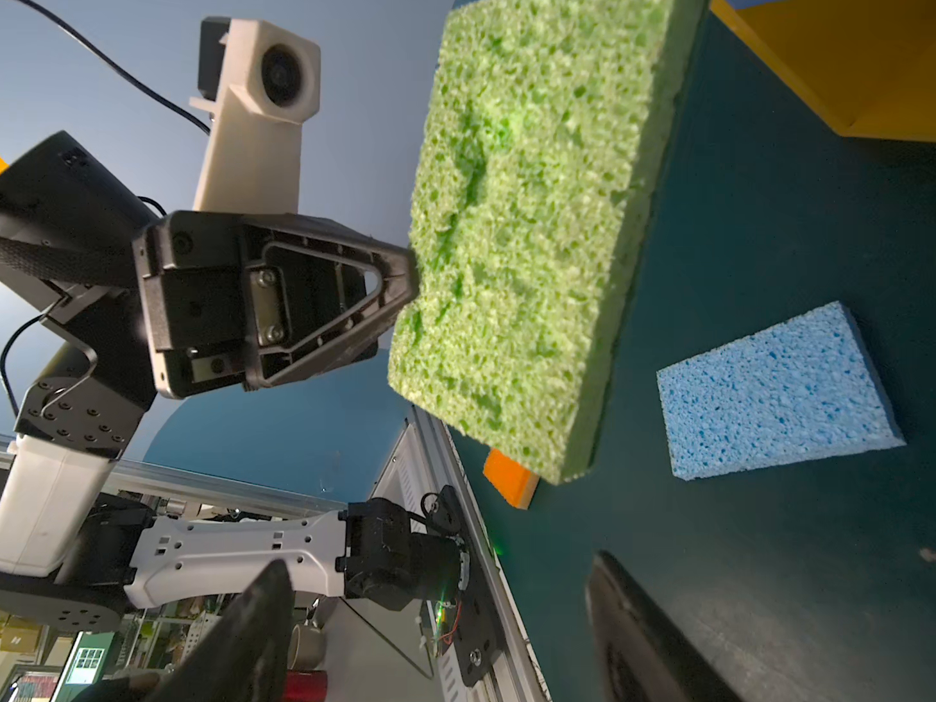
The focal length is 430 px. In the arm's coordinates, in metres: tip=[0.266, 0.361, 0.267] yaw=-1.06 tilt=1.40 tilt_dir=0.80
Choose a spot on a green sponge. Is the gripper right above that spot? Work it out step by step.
Green sponge: pixel (562, 56)
Spot straight below the gripper: (926, 672)
Gap right in the image: about 0.078 m, after correcting for the viewing angle (in raw pixels, the point is left of the landing spot)
Gap up in the image: about 0.090 m
Image right, in the arm's axes = (cos(yaw), sin(yaw)) = (cos(-1.06), sin(-1.06)) = (0.489, -0.872)
Image up, in the arm's axes = (-sin(yaw), cos(yaw)) = (0.872, 0.489)
Move = gap right * image right + gap up * image up = 0.078 * (0.489, -0.872) + 0.090 * (0.872, 0.489) = (0.117, -0.024) m
Target = tip + move = (0.266, 0.361) + (0.117, -0.024) = (0.383, 0.337) m
Distance to move = sqrt(0.117^2 + (-0.024)^2) = 0.119 m
Lined up (within 0.02 m)? 0.119 >= 0.02, so no
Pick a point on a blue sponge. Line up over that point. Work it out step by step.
Blue sponge: pixel (780, 399)
Spot straight below the gripper: (926, 672)
Gap right in the image: about 0.015 m, after correcting for the viewing angle (in raw pixels, the point is left of the landing spot)
Gap up in the image: about 0.123 m
Image right, in the arm's axes = (cos(yaw), sin(yaw)) = (cos(-1.06), sin(-1.06)) = (0.489, -0.872)
Image up, in the arm's axes = (-sin(yaw), cos(yaw)) = (0.872, 0.489)
Move = gap right * image right + gap up * image up = 0.015 * (0.489, -0.872) + 0.123 * (0.872, 0.489) = (0.115, 0.047) m
Target = tip + move = (0.266, 0.361) + (0.115, 0.047) = (0.381, 0.408) m
Distance to move = sqrt(0.115^2 + 0.047^2) = 0.124 m
Lined up already (within 0.02 m)? 0.124 >= 0.02, so no
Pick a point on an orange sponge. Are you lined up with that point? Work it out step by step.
Orange sponge: pixel (514, 482)
Spot straight below the gripper: (926, 672)
Gap right in the image: about -0.226 m
Gap up in the image: about 0.177 m
Image right, in the arm's axes = (cos(yaw), sin(yaw)) = (cos(-1.06), sin(-1.06)) = (0.489, -0.872)
Image up, in the arm's axes = (-sin(yaw), cos(yaw)) = (0.872, 0.489)
Move = gap right * image right + gap up * image up = -0.226 * (0.489, -0.872) + 0.177 * (0.872, 0.489) = (0.044, 0.284) m
Target = tip + move = (0.266, 0.361) + (0.044, 0.284) = (0.310, 0.645) m
Distance to move = sqrt(0.044^2 + 0.284^2) = 0.287 m
Lined up (within 0.02 m)? 0.287 >= 0.02, so no
